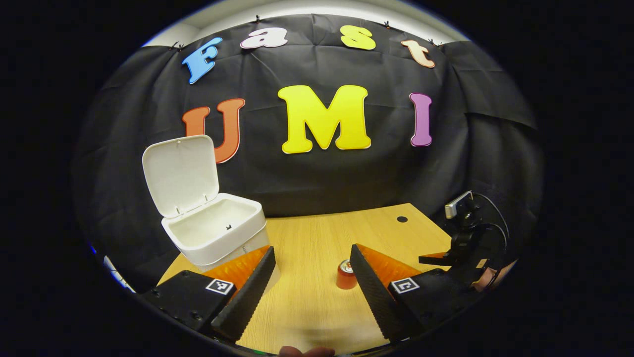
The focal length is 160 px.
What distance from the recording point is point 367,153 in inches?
24.07

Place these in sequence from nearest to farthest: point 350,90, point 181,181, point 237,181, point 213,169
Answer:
point 181,181
point 213,169
point 350,90
point 237,181

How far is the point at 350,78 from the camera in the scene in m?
0.510

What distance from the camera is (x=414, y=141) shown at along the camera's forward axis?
0.607 metres

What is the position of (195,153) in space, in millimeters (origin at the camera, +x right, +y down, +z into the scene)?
(-289, -78, 296)

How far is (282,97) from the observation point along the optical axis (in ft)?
1.685

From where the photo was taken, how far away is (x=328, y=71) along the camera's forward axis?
0.494 metres

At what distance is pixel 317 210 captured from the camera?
0.729 m

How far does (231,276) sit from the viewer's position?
79mm

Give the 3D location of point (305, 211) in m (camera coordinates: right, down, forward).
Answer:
(-0.045, 0.159, 0.729)

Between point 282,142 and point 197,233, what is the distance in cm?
45.8

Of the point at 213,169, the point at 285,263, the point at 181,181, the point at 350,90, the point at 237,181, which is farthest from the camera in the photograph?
the point at 237,181

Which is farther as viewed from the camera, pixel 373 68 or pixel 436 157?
pixel 436 157

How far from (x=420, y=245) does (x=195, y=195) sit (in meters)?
0.758

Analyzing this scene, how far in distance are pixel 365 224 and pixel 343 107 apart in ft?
1.826

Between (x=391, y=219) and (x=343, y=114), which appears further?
(x=391, y=219)

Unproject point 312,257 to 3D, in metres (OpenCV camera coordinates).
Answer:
(-0.009, 0.294, 0.492)

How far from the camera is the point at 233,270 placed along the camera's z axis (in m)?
0.087

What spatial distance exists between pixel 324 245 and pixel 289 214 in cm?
25.9

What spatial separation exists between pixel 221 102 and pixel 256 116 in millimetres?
191

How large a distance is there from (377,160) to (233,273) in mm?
655

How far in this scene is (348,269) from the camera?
31.6cm

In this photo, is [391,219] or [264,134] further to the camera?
[391,219]
